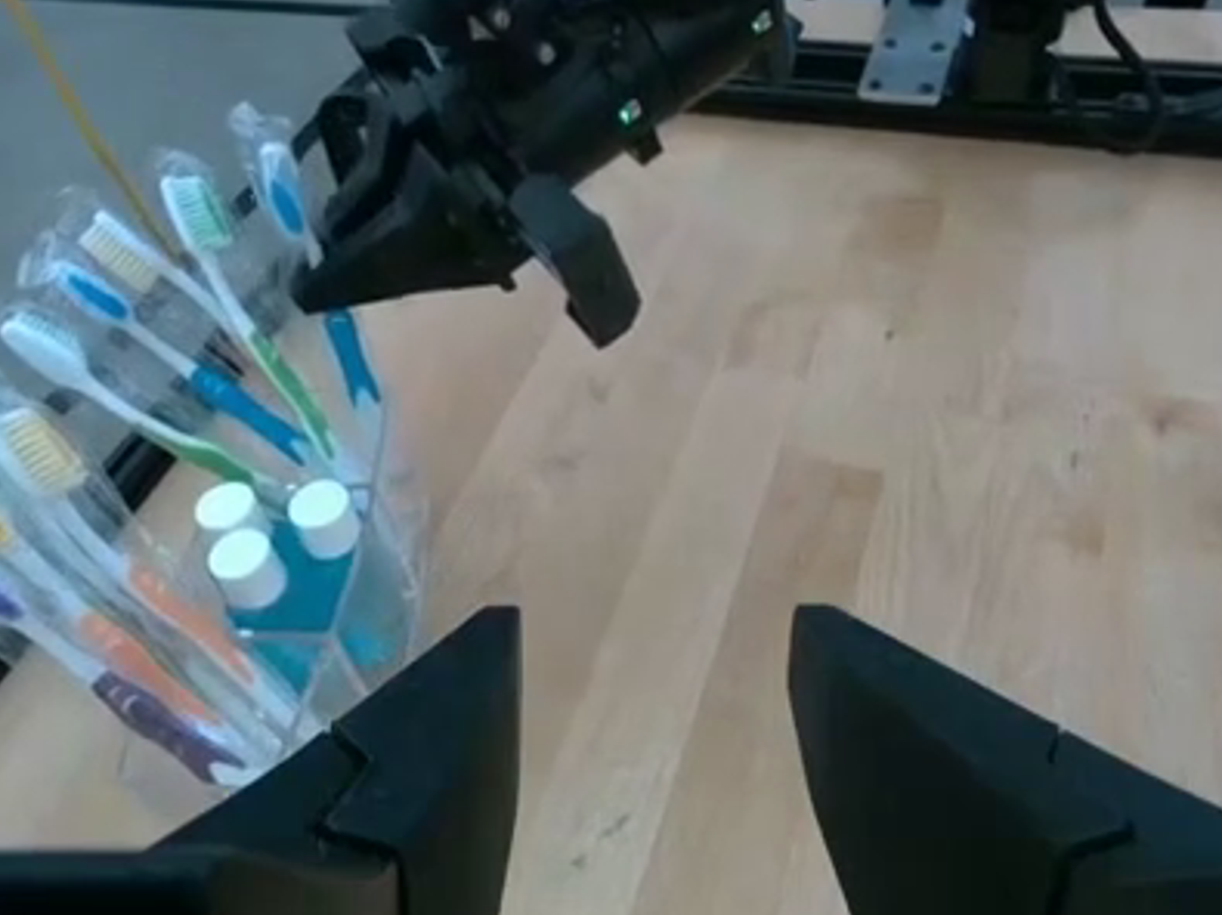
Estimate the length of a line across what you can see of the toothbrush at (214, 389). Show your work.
Real size ~ 11.6 cm
Edge pixels: (57, 267), (303, 459)
Size in pixels = sqrt((303 - 57)**2 + (459 - 267)**2) = 312 px
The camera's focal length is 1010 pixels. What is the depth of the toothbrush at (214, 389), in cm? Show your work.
Depth = focal length * real size / size in pixels = 1010 * 11.6 / 312 = 37.6 cm
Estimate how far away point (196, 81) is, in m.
2.638
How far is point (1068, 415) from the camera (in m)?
0.463
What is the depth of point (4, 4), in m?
3.176
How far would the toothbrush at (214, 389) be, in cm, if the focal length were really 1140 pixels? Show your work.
Depth = focal length * real size / size in pixels = 1140 * 11.6 / 312 = 42.4 cm
